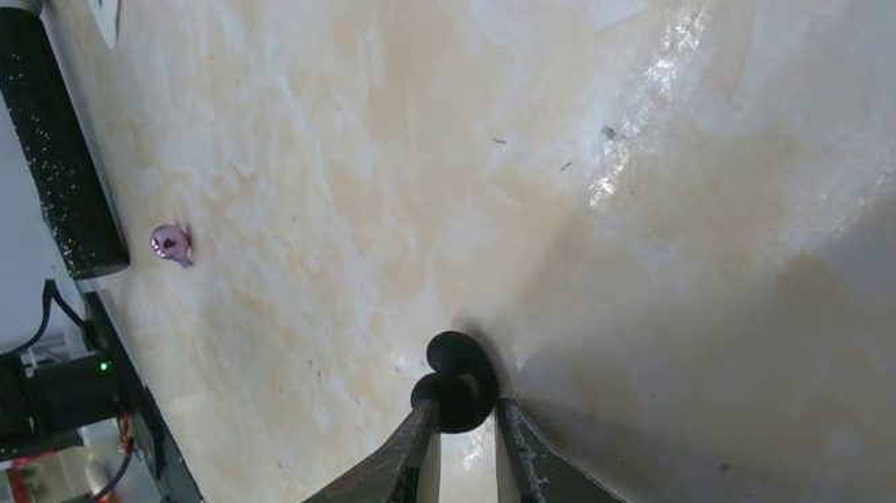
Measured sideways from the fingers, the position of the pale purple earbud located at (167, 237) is 6.5 inches to the left.
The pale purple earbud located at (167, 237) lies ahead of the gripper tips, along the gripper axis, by 6.2 inches.
